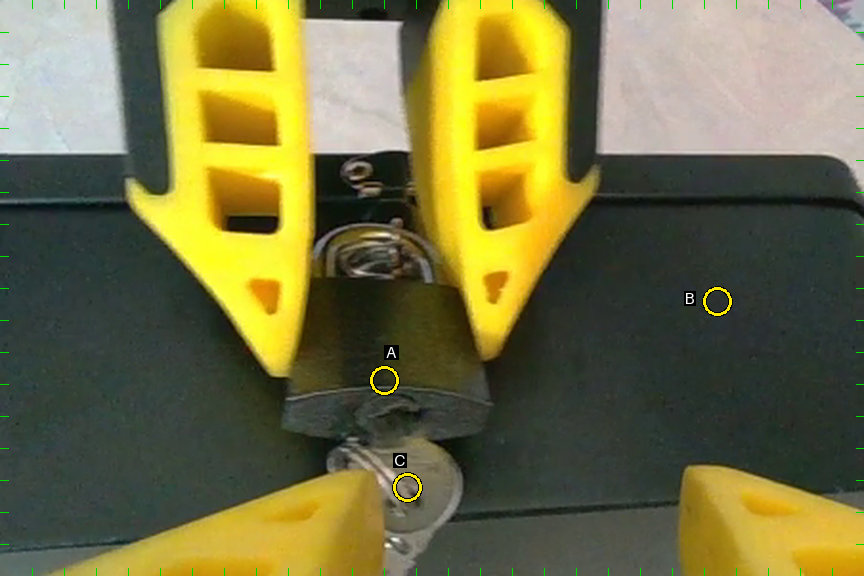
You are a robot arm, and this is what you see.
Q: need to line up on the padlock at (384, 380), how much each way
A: Left by 2.2 centimetres, up by 0.1 centimetres.
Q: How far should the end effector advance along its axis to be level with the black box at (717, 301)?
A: 7.3 centimetres.
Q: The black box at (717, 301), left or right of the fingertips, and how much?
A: Right by 4.2 centimetres.
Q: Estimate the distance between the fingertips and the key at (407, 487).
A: 3.8 centimetres.
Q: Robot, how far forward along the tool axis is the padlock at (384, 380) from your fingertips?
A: 2.4 centimetres.
